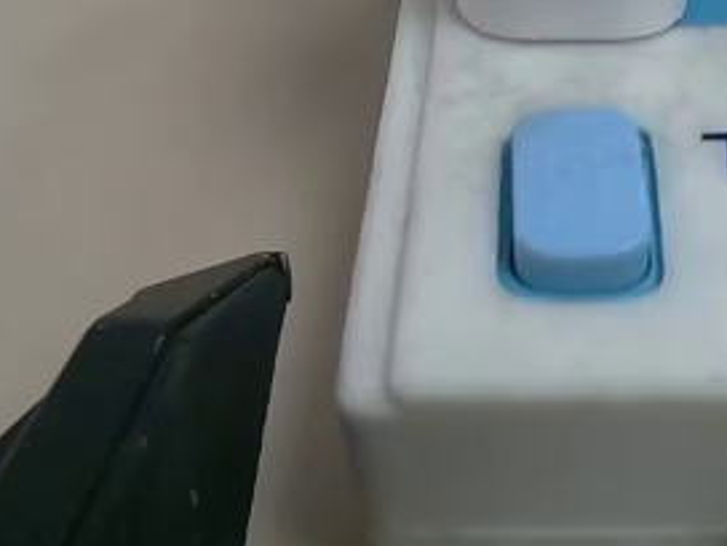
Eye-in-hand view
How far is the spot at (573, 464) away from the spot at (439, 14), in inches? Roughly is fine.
Best guess: 2 in.

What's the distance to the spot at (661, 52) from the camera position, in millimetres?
95 mm, roughly.

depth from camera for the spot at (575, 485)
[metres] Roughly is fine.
It's about 0.08 m away.

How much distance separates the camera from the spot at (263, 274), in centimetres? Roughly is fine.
Close to 9 cm.

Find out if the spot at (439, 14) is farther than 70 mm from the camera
yes

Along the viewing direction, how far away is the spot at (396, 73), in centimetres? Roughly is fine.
About 10 cm.

